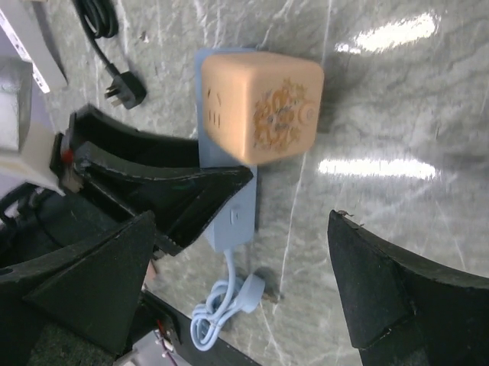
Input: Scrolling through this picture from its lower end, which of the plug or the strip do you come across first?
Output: the plug
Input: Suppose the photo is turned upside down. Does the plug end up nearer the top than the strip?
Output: yes
